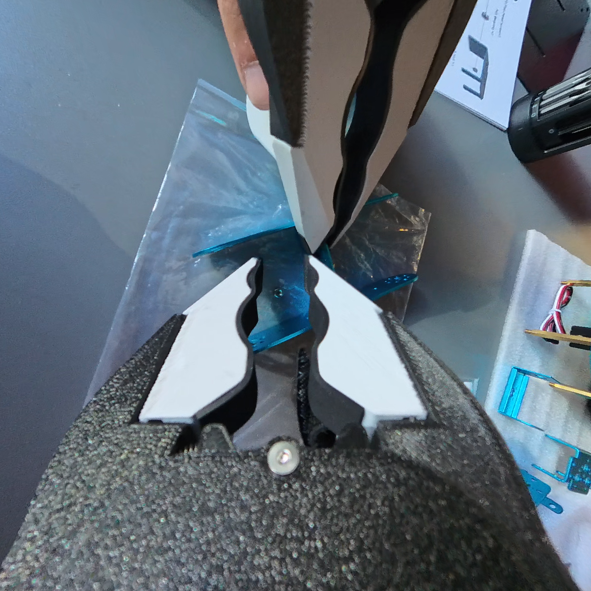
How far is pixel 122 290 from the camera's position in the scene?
0.129 m

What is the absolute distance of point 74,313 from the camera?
0.401ft

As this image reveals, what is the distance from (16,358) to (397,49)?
0.193 m

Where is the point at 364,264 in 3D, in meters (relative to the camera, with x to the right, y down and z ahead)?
(0.047, -0.023, 0.186)

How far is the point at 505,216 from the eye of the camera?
0.240 metres

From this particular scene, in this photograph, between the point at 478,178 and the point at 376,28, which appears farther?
the point at 478,178

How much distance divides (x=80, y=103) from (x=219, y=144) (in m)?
0.062

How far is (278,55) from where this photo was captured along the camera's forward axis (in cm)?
6.8

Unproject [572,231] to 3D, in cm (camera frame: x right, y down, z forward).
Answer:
(28.2, -6.7, 28.2)

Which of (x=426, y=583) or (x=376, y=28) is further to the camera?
(x=376, y=28)

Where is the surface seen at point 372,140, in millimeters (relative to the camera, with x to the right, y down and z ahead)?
(31, -64, 108)

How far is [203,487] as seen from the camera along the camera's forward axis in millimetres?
48

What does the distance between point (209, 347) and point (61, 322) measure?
9.1 cm

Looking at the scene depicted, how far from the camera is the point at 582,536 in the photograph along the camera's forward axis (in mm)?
310

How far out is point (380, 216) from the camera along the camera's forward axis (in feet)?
0.614

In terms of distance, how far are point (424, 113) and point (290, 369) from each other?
0.207 meters

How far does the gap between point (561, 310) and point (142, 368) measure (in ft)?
1.202

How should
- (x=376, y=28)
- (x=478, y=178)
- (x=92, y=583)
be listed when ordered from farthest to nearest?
(x=478, y=178), (x=376, y=28), (x=92, y=583)

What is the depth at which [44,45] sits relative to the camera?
0.109 meters

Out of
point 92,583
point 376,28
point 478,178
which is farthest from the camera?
point 478,178

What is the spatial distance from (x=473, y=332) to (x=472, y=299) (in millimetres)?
28

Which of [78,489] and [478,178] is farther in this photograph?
[478,178]

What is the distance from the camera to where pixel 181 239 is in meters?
0.138
